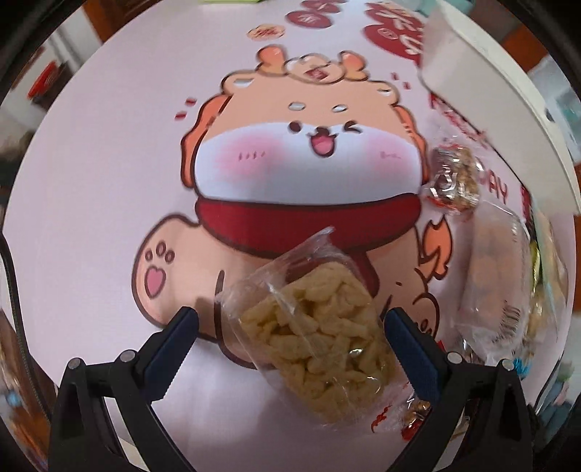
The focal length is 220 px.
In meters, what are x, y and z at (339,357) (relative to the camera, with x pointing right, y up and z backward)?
(0.023, -0.051, -0.092)

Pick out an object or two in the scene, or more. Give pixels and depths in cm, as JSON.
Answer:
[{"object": "small wrapped candy", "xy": [454, 181], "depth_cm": 11.8}]

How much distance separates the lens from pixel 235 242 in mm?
122

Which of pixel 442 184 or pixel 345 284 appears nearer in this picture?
pixel 345 284

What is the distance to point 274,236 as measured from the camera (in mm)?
125

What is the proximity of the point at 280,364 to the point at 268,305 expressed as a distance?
2.9 centimetres

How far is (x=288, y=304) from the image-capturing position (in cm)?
9.5

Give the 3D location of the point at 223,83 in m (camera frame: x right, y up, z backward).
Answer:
(-0.051, 0.126, -0.134)

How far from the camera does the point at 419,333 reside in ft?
0.259

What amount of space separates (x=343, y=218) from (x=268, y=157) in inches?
2.31

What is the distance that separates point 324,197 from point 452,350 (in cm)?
15.6

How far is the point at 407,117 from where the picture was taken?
14.6 cm

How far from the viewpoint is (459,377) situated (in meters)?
0.049

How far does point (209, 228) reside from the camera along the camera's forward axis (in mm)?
122

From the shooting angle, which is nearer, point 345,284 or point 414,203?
point 345,284

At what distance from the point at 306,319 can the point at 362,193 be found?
0.278 ft

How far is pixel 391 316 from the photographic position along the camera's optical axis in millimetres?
98

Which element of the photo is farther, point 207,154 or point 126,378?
point 207,154
